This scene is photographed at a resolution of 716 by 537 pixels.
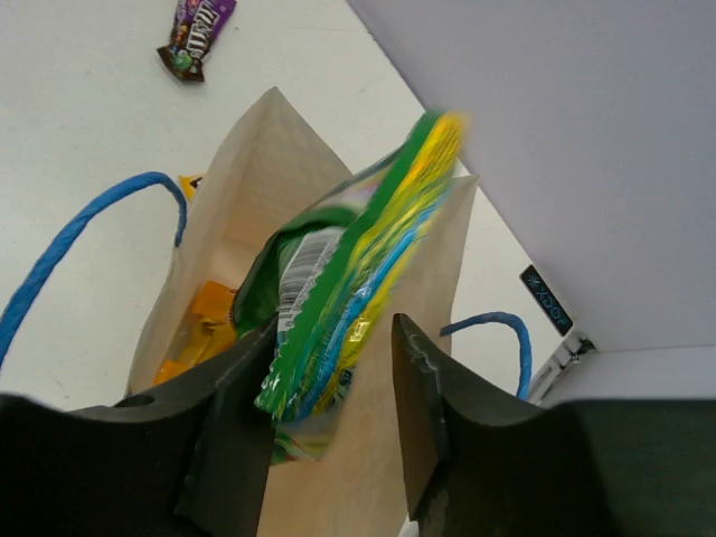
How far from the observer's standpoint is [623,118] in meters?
0.444

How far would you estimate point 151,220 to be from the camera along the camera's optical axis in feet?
1.497

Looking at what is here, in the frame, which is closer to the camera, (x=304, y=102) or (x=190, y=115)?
(x=190, y=115)

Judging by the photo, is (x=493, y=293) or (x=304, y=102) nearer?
(x=304, y=102)

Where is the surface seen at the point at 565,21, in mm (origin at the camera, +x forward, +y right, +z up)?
(431, 206, 252)

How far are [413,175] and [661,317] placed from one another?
55.9cm

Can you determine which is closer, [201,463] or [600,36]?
[201,463]

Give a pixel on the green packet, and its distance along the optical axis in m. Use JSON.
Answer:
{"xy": [358, 280], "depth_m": 0.115}

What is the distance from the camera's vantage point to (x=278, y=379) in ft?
0.348

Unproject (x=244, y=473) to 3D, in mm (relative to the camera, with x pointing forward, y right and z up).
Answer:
(90, -24, -41)

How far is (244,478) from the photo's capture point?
0.090m

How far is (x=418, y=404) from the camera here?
0.076m

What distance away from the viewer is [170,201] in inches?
18.39

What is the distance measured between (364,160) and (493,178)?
0.619ft

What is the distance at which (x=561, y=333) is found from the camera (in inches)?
24.78

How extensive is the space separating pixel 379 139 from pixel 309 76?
0.397 feet

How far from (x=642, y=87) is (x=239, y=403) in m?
0.489

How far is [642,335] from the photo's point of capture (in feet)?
1.890
